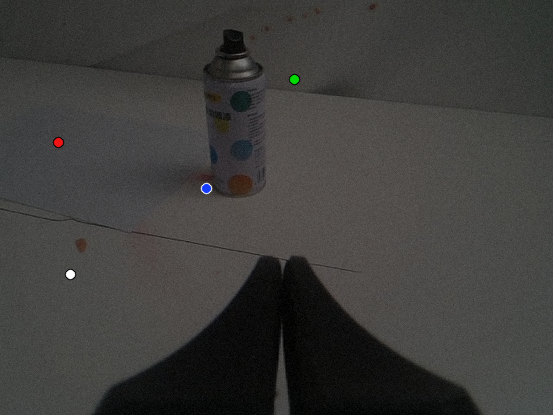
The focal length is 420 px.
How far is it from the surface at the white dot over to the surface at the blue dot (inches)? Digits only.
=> 6.5
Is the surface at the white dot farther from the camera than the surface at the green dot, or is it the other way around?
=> surface at the green dot
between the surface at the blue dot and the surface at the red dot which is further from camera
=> surface at the red dot
